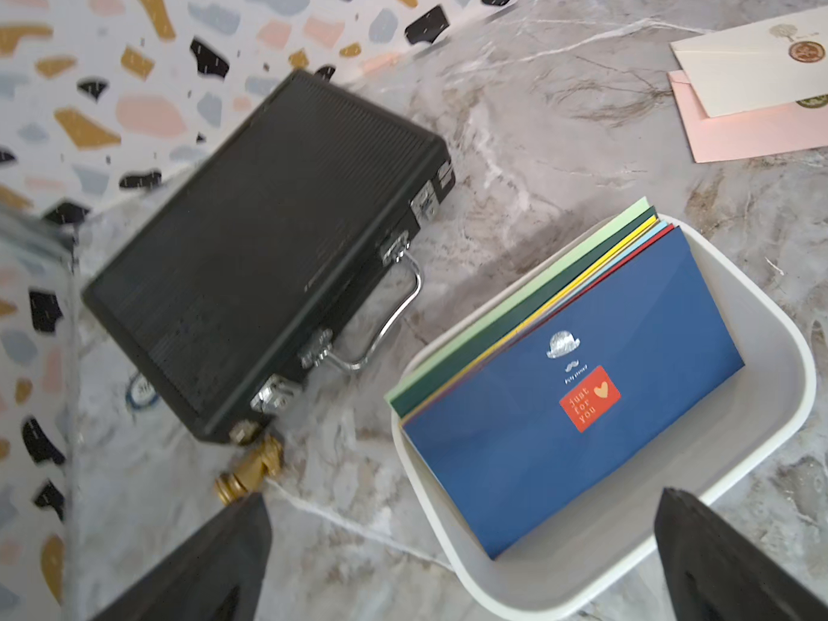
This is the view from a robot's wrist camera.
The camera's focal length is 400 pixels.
Does the red sticker near (592, 397) lie left or right of the jaws? Tell me briefly. Answer: To reach the red sticker near (592, 397), the hand has to go right.
Find the distance between the red sticker near (592, 397) and the camera. [cm] Tell me briefly. Answer: The red sticker near (592, 397) is at a depth of 27.2 centimeters.
